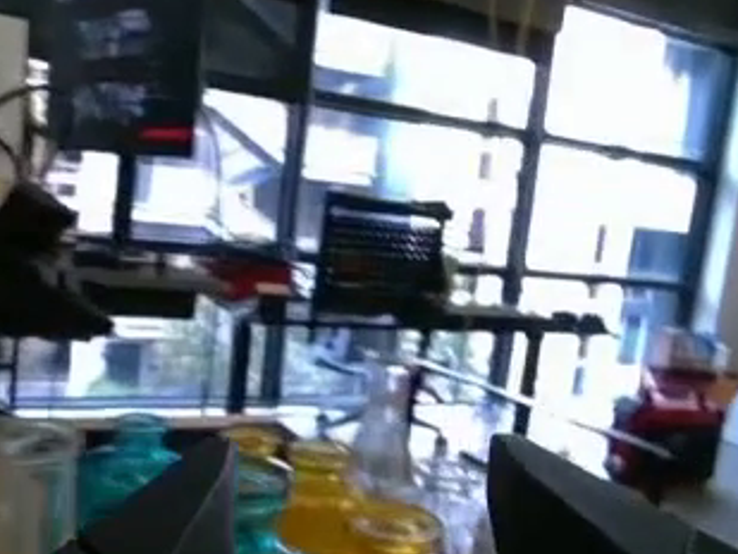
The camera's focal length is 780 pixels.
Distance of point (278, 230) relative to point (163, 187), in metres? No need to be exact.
0.6 m
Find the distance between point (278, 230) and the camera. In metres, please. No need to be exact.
3.8 m
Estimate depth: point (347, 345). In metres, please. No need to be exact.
3.5 m
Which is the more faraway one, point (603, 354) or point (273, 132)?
point (603, 354)
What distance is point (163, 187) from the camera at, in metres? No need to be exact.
3.4 m
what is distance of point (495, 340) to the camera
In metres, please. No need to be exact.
3.2 m
